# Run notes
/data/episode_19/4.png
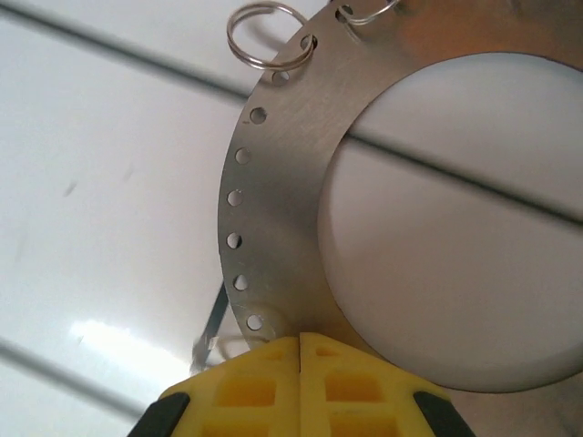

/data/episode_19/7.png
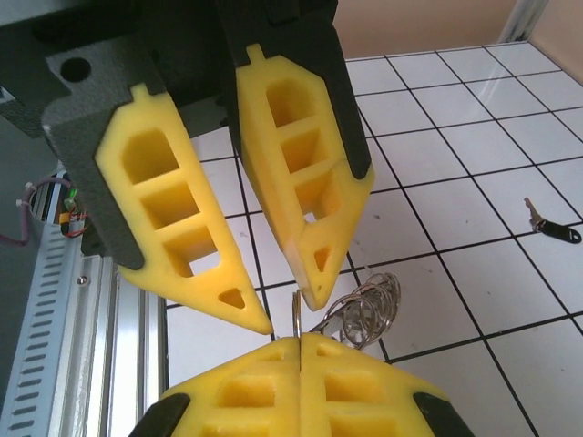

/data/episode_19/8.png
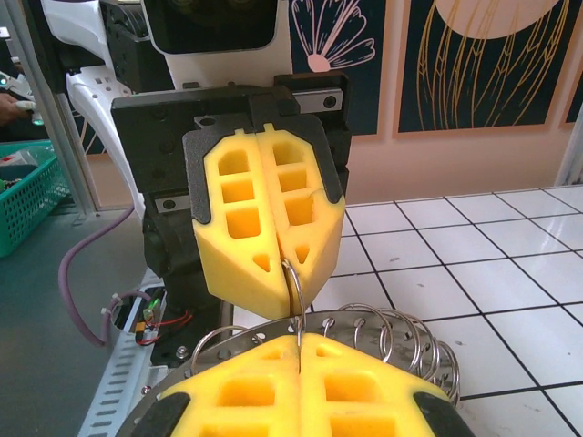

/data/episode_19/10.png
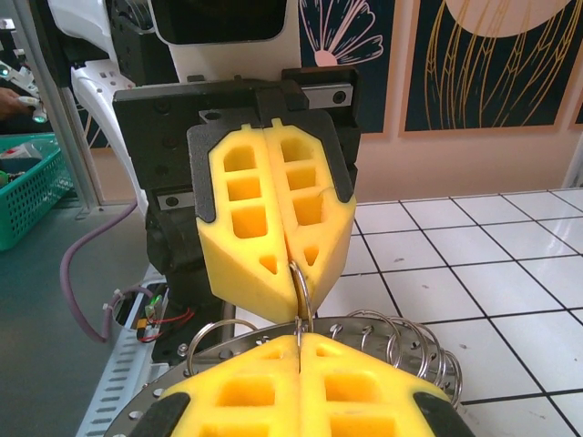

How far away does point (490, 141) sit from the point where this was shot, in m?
Approximately 0.721 m
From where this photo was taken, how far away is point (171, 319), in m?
Approximately 0.415 m
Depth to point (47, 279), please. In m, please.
Approximately 0.511 m
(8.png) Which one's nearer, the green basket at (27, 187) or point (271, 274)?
Point (271, 274)
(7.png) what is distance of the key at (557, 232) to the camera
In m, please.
Approximately 0.423 m
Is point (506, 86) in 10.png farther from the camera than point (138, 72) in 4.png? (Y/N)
Y
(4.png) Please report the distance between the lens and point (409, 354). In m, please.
Approximately 0.098 m
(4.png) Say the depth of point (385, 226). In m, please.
Approximately 0.097 m
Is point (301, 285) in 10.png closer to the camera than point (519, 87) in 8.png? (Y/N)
Y
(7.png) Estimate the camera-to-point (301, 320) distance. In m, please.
Approximately 0.356 m
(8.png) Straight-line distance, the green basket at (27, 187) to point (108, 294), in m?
Approximately 0.279 m
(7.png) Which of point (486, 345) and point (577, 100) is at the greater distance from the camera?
Point (577, 100)
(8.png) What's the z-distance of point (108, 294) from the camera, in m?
Approximately 0.490 m
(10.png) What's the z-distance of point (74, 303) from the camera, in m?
Approximately 0.313 m
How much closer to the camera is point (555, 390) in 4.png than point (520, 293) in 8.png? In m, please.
0.361 m
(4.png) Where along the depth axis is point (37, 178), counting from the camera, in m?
Approximately 0.109 m
